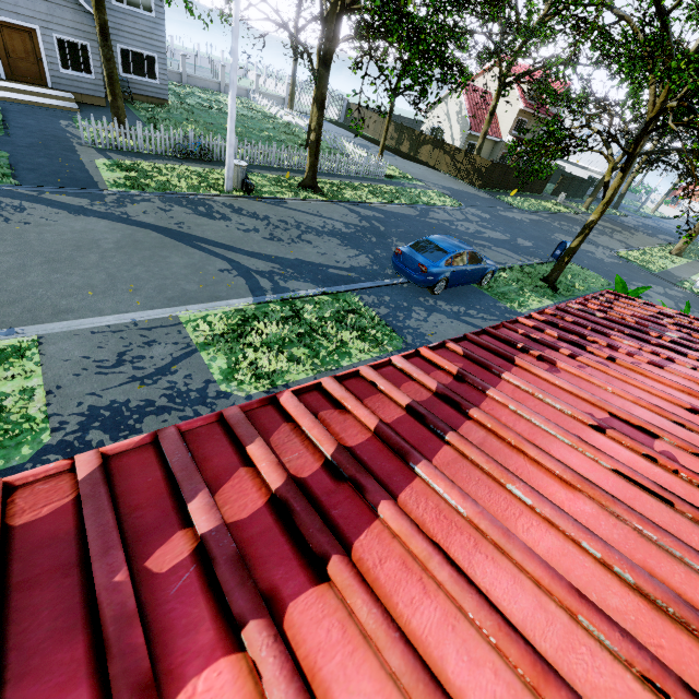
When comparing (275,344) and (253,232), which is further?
(253,232)

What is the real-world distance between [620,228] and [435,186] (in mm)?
20879

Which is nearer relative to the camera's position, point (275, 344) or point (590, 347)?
point (590, 347)

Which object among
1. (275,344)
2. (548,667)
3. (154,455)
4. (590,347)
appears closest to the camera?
(548,667)

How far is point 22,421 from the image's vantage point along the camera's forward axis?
4812mm

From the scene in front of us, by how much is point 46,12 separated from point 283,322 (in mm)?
19486

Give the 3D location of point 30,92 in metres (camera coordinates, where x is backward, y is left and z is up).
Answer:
(-15.67, 14.33, 11.53)

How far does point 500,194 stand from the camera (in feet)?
99.7

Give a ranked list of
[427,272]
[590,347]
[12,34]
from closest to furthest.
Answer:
[590,347], [427,272], [12,34]

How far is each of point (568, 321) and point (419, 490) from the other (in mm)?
2459

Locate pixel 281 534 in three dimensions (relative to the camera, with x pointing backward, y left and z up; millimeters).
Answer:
(-1004, 196, -532)

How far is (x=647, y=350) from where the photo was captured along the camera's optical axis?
101 inches

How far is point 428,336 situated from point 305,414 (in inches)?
318

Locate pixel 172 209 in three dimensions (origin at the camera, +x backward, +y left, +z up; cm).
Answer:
(-1141, 580, 458)

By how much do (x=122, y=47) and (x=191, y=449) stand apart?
2746 cm

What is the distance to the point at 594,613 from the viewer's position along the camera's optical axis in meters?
0.91

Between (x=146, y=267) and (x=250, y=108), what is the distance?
92.6 feet

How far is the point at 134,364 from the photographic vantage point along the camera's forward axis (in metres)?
6.07

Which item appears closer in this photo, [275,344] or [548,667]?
[548,667]

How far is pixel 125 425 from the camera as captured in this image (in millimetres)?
5113

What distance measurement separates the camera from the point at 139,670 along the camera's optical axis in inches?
27.5

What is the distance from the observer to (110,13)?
18.2 metres

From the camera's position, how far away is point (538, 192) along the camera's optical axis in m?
36.3
